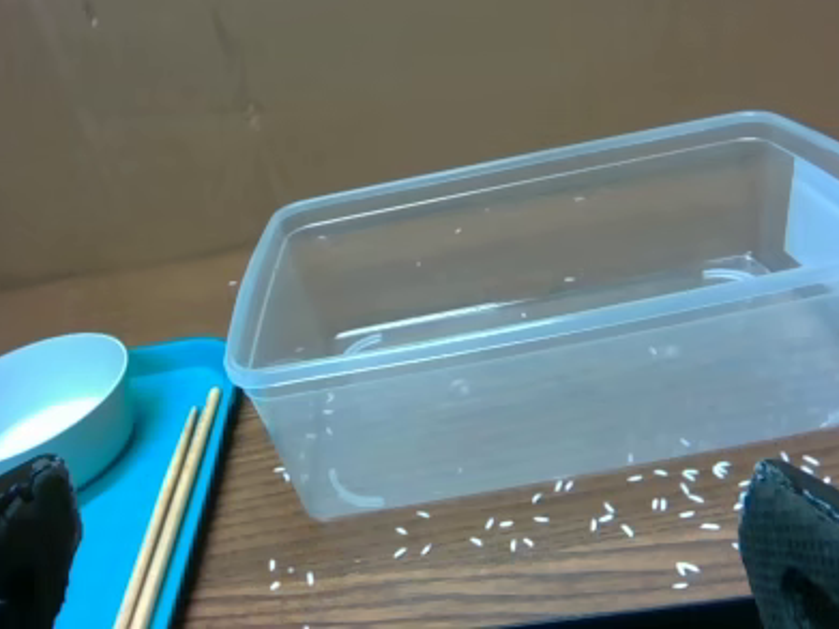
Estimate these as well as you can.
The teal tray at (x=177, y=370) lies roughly 42.0 centimeters from the fingertips.
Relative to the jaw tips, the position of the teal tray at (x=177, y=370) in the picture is higher.
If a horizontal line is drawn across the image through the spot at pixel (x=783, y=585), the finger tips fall above it.
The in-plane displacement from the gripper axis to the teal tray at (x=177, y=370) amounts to 16.0 centimeters to the left and 21.0 centimeters down.
